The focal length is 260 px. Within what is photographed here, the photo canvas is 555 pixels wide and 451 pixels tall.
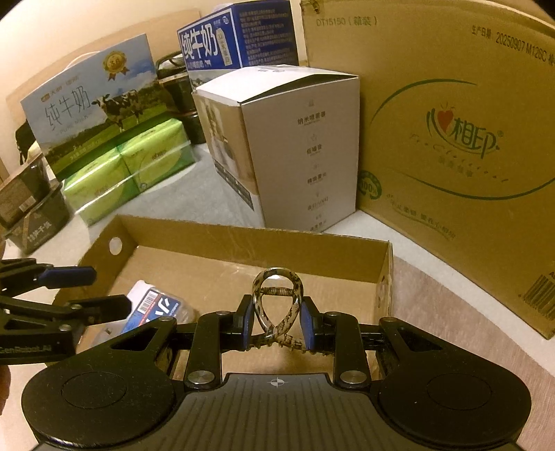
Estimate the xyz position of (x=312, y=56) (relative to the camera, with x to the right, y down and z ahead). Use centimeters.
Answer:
(4.2, -21.2, 24.3)

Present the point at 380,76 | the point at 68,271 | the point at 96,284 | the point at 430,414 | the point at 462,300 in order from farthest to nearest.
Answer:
the point at 96,284
the point at 462,300
the point at 380,76
the point at 68,271
the point at 430,414

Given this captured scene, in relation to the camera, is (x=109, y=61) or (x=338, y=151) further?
(x=109, y=61)

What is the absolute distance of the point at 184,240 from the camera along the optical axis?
0.297m

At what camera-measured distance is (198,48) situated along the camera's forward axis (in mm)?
323

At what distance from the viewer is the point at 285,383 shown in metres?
0.056

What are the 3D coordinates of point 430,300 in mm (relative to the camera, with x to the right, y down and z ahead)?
(161, 62, 231)

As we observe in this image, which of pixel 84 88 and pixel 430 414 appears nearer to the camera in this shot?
pixel 430 414

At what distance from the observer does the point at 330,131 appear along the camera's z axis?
9.17 inches

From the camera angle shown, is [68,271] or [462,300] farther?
[462,300]

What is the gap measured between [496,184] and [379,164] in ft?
0.448

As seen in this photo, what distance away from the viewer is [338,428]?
41mm

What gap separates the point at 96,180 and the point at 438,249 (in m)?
0.537

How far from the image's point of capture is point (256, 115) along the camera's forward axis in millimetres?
185

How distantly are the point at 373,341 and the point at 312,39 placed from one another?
0.300 m

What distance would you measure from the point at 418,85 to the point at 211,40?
28.7 centimetres

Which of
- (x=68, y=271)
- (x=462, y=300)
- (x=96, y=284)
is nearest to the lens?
(x=68, y=271)

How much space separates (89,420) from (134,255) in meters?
0.342

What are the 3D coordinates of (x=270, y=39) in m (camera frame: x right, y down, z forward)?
(-0.009, -0.259, 0.261)

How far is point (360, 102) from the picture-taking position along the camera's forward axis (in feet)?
0.773

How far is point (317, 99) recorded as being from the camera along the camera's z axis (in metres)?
0.203

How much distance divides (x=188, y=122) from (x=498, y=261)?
590mm

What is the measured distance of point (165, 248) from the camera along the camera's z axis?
325mm
